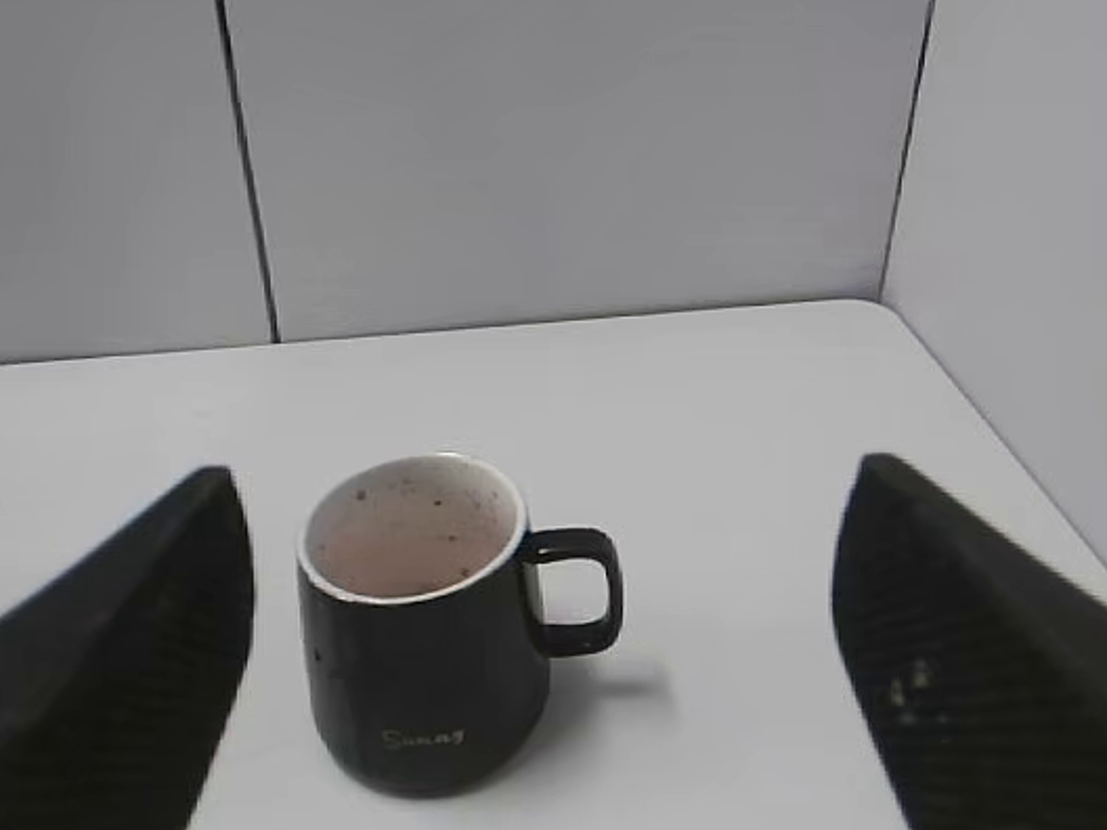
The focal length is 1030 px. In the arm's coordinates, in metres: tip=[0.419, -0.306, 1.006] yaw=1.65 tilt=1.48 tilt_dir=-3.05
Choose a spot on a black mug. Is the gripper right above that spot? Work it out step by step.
Black mug: pixel (420, 625)
Where the gripper would land: below the picture
Offset right in the picture ≈ -0.050 m
Offset up in the picture ≈ 0.142 m
Picture right, in the arm's axes = (cos(yaw), sin(yaw)) = (cos(1.65), sin(1.65)) = (-0.079, 0.997)
Picture up, in the arm's axes = (-sin(yaw), cos(yaw)) = (-0.997, -0.079)
Move = offset right × picture right + offset up × picture up = -0.050 × (-0.079, 0.997) + 0.142 × (-0.997, -0.079) = (-0.138, -0.061) m
Target = tip + move = (0.419, -0.306) + (-0.138, -0.061) = (0.281, -0.367) m
Length of the move = √((-0.138)² + (-0.061)²) = 0.151 m
Lined up (within 0.02 m)? 0.151 ≥ 0.02, so no
